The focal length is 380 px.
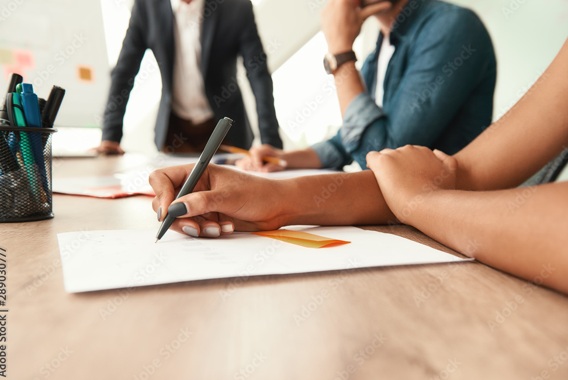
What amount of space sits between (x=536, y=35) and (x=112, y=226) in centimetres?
224

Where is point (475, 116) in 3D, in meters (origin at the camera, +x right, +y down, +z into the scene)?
(0.55, -0.21, 1.08)

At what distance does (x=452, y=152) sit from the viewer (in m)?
1.10

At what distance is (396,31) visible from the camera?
114cm

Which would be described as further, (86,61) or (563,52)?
(86,61)

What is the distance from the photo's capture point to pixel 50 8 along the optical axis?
3.06m

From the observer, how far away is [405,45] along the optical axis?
1.11 m

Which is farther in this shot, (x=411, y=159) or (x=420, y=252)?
(x=411, y=159)

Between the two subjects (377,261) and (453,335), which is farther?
(377,261)

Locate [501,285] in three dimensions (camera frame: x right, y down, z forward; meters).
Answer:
(0.16, 0.07, 0.29)

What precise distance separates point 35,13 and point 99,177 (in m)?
2.96

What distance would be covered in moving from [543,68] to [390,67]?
47.1 inches

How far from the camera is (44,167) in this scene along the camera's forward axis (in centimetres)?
49

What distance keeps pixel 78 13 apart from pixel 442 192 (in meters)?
3.65

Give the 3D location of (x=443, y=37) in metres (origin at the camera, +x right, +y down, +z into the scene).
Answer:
(0.42, -0.41, 1.00)

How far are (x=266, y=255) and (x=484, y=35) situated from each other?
99cm

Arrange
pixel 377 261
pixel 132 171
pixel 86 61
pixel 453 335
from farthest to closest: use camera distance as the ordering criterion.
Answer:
pixel 86 61 > pixel 132 171 > pixel 377 261 > pixel 453 335

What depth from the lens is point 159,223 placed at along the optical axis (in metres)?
0.48

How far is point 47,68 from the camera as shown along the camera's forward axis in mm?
3076

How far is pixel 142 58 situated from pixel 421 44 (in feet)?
4.57

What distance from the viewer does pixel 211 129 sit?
6.89ft

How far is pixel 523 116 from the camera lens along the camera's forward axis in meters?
0.54

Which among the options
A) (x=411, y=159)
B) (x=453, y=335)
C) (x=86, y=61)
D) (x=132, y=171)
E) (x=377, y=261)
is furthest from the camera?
(x=86, y=61)
